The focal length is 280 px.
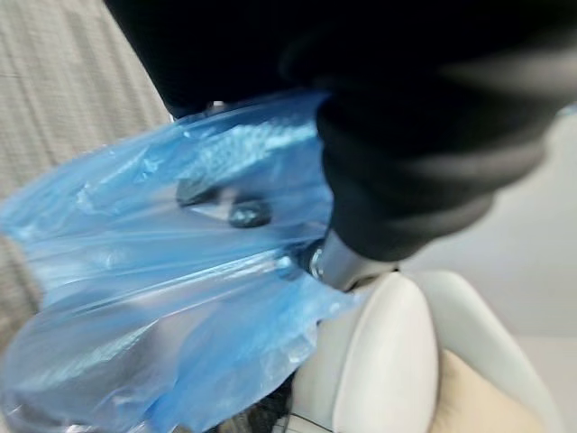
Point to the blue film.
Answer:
[171,261]

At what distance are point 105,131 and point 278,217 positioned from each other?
0.682 m

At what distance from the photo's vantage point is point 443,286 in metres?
1.018

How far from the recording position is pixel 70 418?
112mm

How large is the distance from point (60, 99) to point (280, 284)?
0.697m

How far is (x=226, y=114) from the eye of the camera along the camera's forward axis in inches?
3.29

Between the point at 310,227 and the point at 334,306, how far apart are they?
0.035 m

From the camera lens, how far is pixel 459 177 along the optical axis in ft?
0.137

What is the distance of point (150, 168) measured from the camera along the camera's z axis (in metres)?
0.093

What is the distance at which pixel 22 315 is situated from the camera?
0.474 metres

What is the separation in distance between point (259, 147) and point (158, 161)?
3.4 cm

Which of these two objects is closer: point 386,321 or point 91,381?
point 91,381

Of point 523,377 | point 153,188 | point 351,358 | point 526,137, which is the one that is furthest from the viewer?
point 523,377

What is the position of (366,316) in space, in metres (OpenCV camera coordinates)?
(0.210, 0.243, 0.826)

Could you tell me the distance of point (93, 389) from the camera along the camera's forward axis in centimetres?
11.2

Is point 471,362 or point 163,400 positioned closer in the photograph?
point 163,400

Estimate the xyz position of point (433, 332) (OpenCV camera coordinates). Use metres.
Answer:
(0.457, 0.328, 0.936)

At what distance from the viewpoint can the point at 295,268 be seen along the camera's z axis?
10.1 cm
